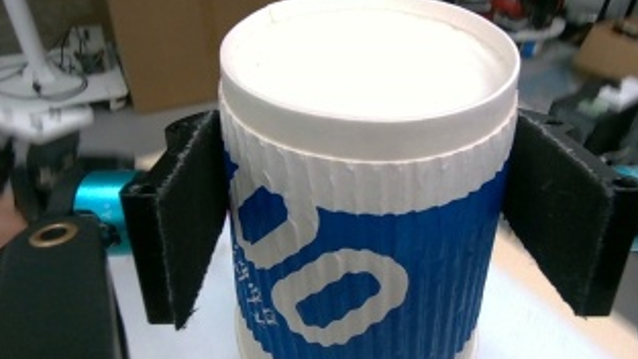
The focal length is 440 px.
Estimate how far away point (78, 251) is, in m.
0.063
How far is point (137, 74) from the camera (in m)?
1.949
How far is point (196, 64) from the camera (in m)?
2.031
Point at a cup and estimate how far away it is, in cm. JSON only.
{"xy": [365, 227], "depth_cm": 7.6}
